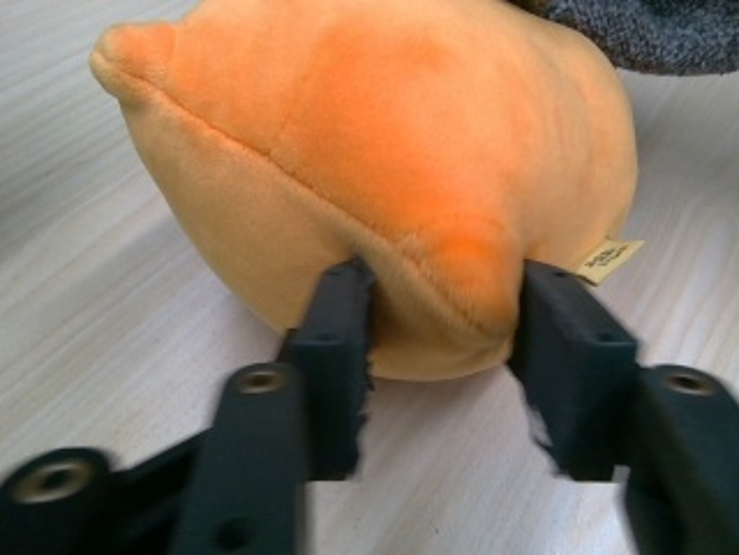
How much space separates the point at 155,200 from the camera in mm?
206

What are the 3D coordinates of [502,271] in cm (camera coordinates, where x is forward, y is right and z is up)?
(8.9, 2.4, 0.1)

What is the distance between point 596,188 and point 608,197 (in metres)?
0.013

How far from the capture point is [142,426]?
0.496ft

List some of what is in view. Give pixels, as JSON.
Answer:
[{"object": "small tan label", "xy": [606, 257]}]

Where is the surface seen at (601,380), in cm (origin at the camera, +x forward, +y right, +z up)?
(7.2, 3.4, -1.5)

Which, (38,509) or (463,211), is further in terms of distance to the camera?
(463,211)

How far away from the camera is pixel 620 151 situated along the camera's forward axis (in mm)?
141

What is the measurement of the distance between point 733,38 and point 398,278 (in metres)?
0.155

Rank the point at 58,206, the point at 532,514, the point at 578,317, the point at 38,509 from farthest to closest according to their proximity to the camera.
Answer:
the point at 58,206
the point at 532,514
the point at 578,317
the point at 38,509

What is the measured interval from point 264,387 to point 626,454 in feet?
0.178

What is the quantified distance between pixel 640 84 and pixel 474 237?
0.788 feet

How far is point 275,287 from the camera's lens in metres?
0.119

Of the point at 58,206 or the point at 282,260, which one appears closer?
the point at 282,260

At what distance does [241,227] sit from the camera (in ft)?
0.369

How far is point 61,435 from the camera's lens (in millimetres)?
150

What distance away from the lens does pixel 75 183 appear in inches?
8.29

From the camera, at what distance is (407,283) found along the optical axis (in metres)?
0.091
